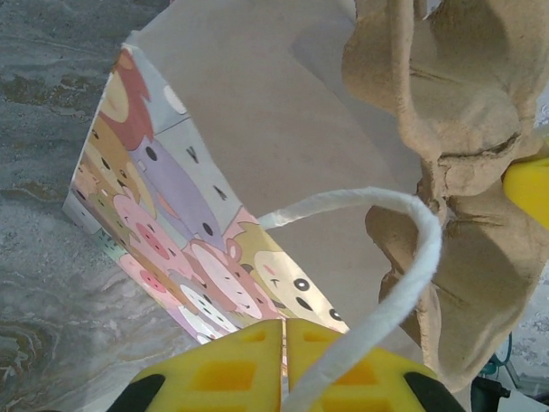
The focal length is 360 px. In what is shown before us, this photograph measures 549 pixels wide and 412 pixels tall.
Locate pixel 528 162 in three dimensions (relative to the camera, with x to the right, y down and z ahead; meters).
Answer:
(0.113, -0.019, 0.155)

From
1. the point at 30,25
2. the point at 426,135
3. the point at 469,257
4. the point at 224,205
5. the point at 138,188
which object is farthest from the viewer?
the point at 30,25

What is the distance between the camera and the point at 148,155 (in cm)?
13.9

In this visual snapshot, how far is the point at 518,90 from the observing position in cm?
13.7

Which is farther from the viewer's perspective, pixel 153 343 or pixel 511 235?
pixel 153 343

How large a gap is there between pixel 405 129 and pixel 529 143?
8.5 centimetres

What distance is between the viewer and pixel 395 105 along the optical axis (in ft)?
0.313

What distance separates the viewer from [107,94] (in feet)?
0.432

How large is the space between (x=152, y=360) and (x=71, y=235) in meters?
0.137

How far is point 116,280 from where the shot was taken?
33.1cm

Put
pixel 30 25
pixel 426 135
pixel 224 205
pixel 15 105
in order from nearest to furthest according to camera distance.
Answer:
1. pixel 426 135
2. pixel 224 205
3. pixel 15 105
4. pixel 30 25

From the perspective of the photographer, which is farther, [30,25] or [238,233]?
[30,25]

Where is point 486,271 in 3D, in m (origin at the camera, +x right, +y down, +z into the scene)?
(0.112, 0.035, 0.185)

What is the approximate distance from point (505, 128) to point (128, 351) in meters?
0.334

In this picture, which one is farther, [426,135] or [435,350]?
[435,350]

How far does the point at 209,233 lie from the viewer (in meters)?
0.148

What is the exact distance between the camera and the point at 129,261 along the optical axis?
29.0 cm

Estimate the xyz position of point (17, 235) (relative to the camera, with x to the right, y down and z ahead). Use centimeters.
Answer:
(-21.5, 2.5, 29.5)

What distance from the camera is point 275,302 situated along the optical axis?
148 millimetres

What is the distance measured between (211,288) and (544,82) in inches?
7.02

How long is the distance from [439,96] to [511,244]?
10.1cm

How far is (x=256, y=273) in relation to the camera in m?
0.142

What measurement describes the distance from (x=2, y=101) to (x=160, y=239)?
0.237 m
